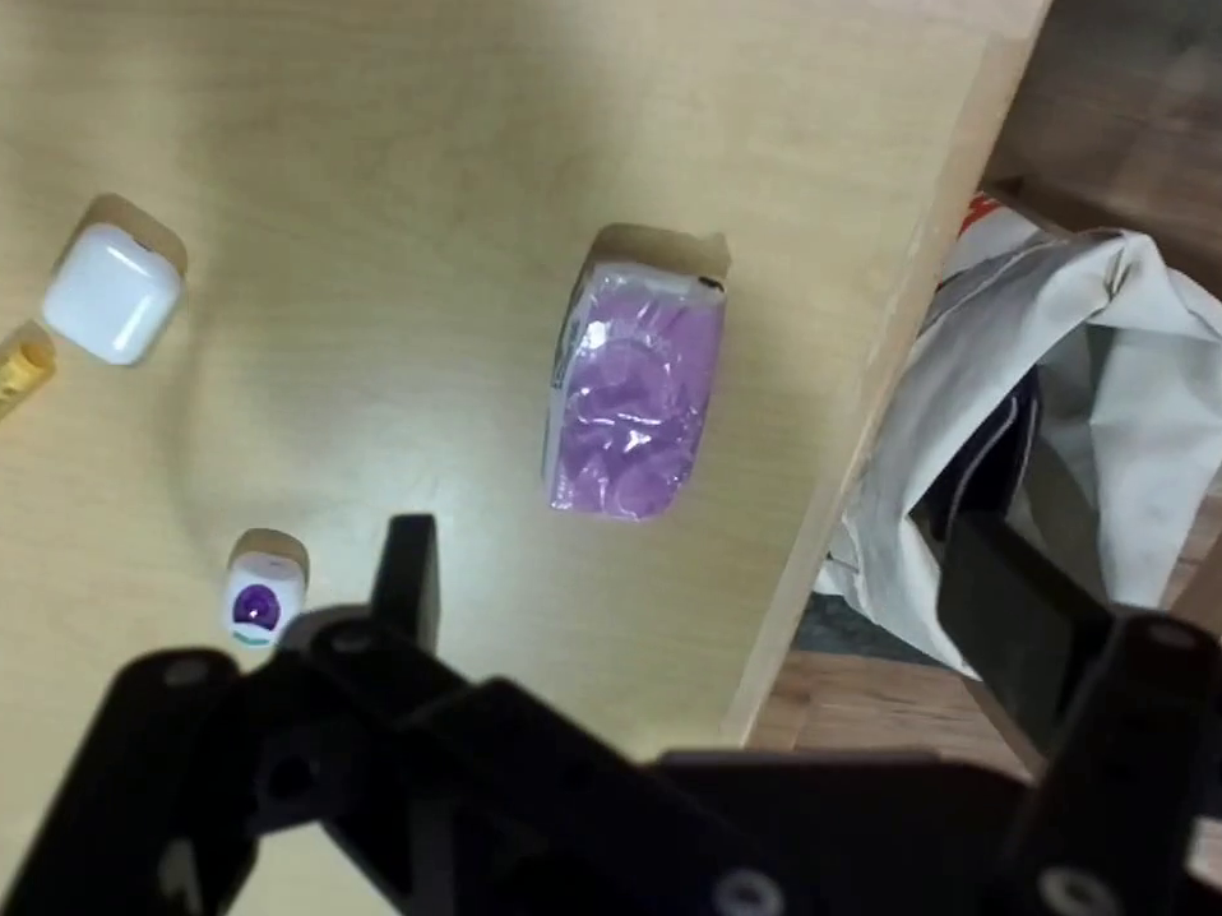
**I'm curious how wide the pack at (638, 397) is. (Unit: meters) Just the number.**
0.065

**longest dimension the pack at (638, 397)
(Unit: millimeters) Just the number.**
114

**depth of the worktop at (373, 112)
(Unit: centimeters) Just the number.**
36.7

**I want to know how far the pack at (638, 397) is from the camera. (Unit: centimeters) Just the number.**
39.6

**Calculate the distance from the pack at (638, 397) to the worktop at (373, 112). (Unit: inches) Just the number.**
6.2

